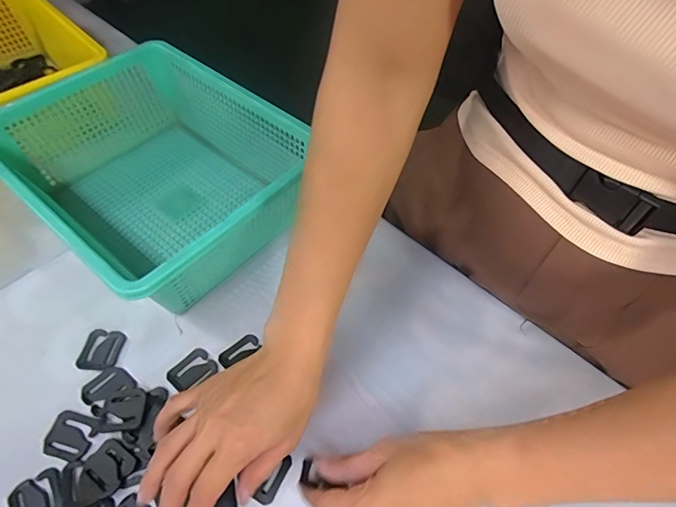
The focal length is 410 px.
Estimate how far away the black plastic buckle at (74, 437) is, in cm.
34.7
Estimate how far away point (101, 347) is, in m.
0.389
